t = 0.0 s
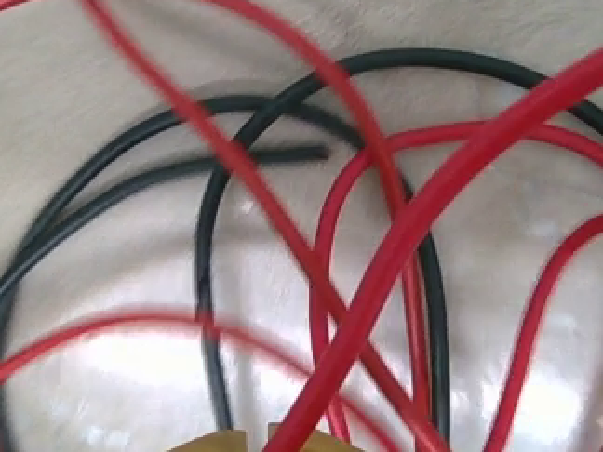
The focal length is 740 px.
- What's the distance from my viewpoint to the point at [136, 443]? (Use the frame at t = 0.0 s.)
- approximately 15.5 centimeters
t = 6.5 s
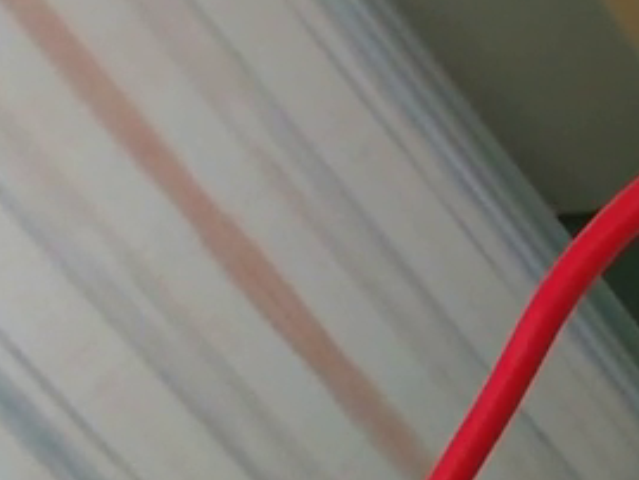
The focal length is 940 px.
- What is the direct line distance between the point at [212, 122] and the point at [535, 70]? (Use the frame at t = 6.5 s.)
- approximately 270.8 centimeters
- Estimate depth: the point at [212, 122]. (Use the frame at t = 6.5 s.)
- approximately 84.8 centimeters
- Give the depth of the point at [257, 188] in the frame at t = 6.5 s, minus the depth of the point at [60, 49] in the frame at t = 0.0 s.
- 72.9 centimeters
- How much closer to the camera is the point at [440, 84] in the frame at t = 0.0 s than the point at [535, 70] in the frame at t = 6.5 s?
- 323.0 centimeters
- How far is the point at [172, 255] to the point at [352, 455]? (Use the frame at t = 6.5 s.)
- approximately 25.2 centimeters
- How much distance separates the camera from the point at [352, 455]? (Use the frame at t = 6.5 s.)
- approximately 88.4 centimeters
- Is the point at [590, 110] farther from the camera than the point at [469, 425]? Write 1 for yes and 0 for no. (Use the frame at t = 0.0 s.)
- 0
